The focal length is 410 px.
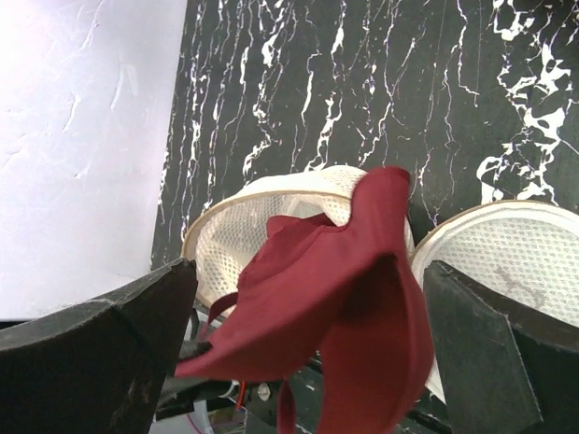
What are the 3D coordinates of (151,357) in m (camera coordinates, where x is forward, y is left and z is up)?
(0.114, 0.037, -0.039)

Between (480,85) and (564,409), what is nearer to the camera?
(564,409)

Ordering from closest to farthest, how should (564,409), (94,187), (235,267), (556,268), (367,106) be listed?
(564,409) → (556,268) → (235,267) → (367,106) → (94,187)

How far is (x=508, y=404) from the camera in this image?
0.253ft

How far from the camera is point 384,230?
0.173m

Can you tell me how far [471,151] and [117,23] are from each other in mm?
611

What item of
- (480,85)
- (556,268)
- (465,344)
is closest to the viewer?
(465,344)

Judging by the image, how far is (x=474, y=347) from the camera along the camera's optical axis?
9.5 cm

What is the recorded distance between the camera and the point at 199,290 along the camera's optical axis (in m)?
0.360

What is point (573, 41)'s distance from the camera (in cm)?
26.7

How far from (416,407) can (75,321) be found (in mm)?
318

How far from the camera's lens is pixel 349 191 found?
0.297m

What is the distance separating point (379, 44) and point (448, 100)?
10.7 cm

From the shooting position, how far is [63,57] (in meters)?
0.634

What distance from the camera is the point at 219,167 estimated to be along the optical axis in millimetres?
591

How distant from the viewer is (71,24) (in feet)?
2.091

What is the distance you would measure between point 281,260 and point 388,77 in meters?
0.229

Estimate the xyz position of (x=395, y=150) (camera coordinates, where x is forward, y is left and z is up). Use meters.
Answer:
(0.371, -0.099, 0.062)

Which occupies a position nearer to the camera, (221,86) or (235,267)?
(235,267)

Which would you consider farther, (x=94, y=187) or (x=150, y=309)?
(x=94, y=187)

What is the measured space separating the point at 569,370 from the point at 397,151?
32.8 cm

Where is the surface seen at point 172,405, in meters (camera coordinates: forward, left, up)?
(0.420, 0.118, -0.192)

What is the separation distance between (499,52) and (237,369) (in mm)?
300
